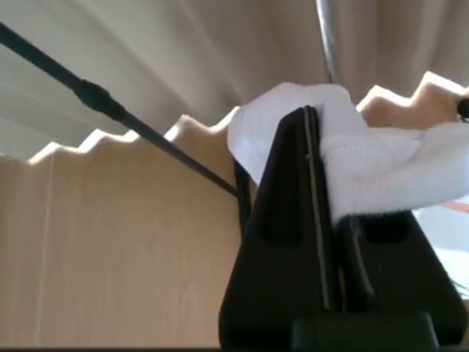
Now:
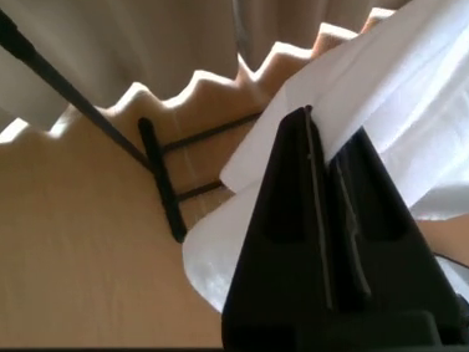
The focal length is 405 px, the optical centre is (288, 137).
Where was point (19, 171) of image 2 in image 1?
[134, 168]
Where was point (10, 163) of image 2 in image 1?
[129, 160]
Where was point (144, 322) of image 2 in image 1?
[204, 328]
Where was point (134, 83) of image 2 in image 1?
[236, 108]
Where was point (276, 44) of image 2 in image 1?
[375, 87]
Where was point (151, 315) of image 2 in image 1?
[210, 323]
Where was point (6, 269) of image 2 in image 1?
[110, 249]
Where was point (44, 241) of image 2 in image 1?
[140, 233]
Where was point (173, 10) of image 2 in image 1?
[271, 56]
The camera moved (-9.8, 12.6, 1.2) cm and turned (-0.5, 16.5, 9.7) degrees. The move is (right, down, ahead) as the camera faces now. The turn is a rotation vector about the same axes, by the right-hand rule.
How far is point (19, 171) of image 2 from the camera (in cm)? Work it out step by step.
Same point in image 1: (134, 168)
Lens distortion: small
Without the rotation = (134, 168) rotated by (0.5, -16.5, -9.7) degrees = (-11, 210)
Shift in y = 210 - 171 = 39 px
Pixels from centre = 210 - 137 = 73 px
Depth = (focal length · move down - pixels from centre · move ahead) / shift = (405 · 12.6 - 73 · 1.2) / 39 = (5103 - 87.6) / 39 = 5015.4 / 39 = 128.6 cm
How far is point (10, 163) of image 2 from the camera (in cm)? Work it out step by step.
Same point in image 1: (129, 160)
Lens distortion: small
Without the rotation = (129, 160) rotated by (0.5, -16.5, -9.7) degrees = (-19, 202)
Shift in y = 202 - 163 = 39 px
Pixels from centre = 202 - 137 = 65 px
Depth = (focal length · move down - pixels from centre · move ahead) / shift = (405 · 12.6 - 65 · 1.2) / 39 = (5103 - 78) / 39 = 5025 / 39 = 128.8 cm
